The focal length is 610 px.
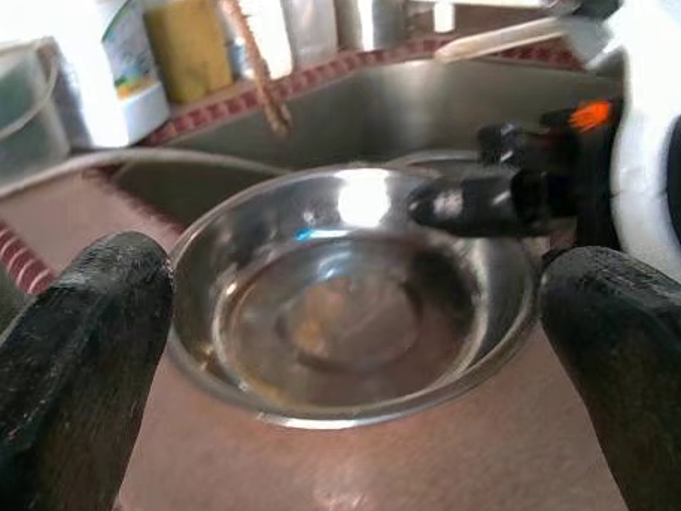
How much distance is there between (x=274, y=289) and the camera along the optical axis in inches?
10.97

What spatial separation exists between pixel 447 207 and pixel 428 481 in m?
0.105

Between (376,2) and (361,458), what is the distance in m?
0.565

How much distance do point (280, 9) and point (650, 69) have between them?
0.463m

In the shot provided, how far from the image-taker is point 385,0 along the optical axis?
2.128 feet

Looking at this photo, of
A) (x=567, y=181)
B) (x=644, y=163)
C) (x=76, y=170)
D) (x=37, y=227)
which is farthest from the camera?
(x=76, y=170)

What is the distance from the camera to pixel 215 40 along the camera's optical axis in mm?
577

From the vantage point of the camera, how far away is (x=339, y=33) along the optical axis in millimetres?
672

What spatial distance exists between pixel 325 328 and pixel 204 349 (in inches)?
2.01

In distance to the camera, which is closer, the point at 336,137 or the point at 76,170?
the point at 76,170

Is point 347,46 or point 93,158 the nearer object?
point 93,158

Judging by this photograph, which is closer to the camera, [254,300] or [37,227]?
[254,300]

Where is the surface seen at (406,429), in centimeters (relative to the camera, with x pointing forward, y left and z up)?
(20.5, -2.2, -5.8)

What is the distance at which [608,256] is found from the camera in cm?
9.4

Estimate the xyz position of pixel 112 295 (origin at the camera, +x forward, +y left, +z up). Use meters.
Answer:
(0.077, 0.030, -0.005)

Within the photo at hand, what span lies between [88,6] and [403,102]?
35.9cm

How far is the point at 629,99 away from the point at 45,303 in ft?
0.579

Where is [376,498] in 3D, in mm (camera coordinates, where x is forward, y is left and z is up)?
(185, -10, -73)

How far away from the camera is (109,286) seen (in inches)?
3.07

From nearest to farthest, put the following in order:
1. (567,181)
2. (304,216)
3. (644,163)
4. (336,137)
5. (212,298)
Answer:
(644,163) < (567,181) < (212,298) < (304,216) < (336,137)

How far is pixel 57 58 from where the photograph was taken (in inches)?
17.42

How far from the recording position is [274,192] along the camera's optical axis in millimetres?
291

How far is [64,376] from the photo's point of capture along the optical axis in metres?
0.063
